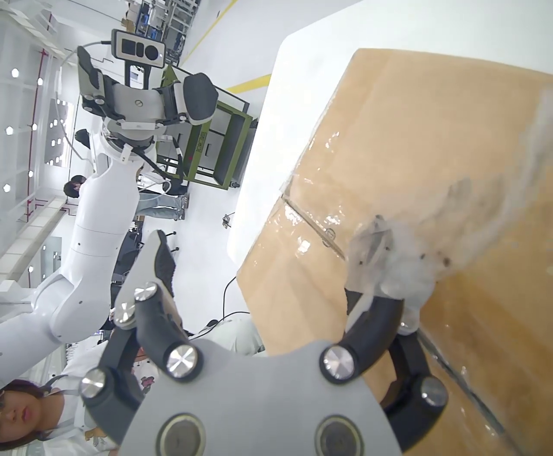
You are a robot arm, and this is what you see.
Between point <221, 31> and point <103, 134>, how far is it?
1. 0.47 meters
2. 0.92 meters
3. 3.51 meters
4. 1.80 meters
Answer: 3. 3.51 meters
Between point <105, 287> and point <153, 258>, how far is it?
1. 0.35 meters
2. 0.17 meters
Answer: 1. 0.35 meters
Between point <219, 74> and point <158, 22>, how far is it?
1. 3.07 meters
2. 1.35 meters
3. 2.03 meters
4. 0.89 meters
Answer: 1. 3.07 meters
